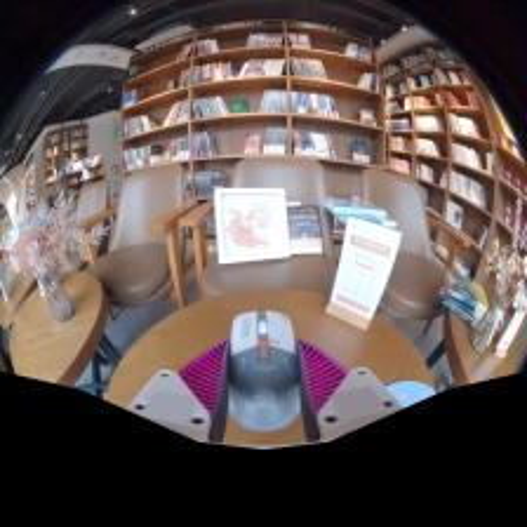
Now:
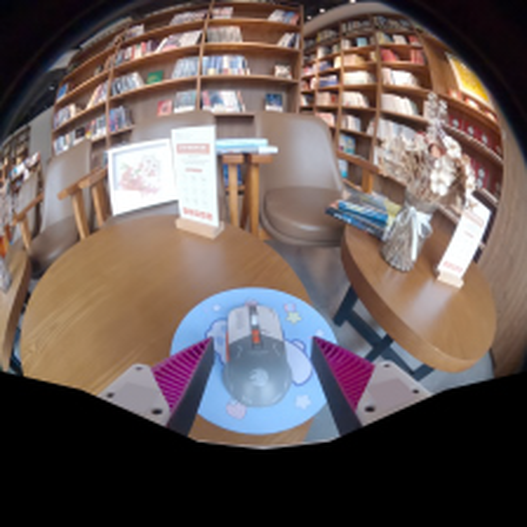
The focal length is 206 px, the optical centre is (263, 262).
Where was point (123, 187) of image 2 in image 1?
[231, 234]
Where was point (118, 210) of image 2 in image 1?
[226, 259]
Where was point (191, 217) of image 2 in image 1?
[344, 305]
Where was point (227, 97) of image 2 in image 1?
[318, 141]
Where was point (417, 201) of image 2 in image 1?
[501, 302]
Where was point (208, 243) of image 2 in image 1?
[360, 335]
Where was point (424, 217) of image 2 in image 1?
[501, 314]
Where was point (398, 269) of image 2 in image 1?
[478, 351]
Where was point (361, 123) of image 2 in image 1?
[434, 173]
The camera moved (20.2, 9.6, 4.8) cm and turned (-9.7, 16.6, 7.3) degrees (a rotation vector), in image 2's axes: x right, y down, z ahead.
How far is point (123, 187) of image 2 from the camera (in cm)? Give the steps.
In image 1: (231, 234)
Lens distortion: too large to triangulate
Estimated depth ≈ 63.5 cm
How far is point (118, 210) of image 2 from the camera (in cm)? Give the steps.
In image 1: (226, 259)
Lens distortion: too large to triangulate
Estimated depth ≈ 63.8 cm
